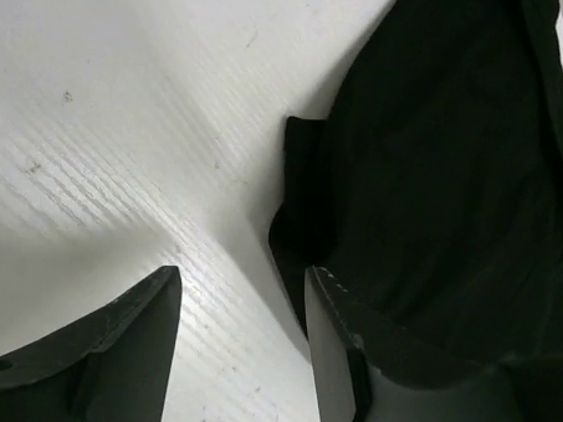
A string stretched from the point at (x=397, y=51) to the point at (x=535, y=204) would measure 20.5 cm.
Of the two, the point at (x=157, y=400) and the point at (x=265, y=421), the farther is the point at (x=265, y=421).
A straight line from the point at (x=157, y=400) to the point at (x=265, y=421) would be 10.8 cm long.
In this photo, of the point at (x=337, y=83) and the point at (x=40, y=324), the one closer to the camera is the point at (x=40, y=324).
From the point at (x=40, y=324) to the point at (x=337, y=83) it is 16.2 cm.
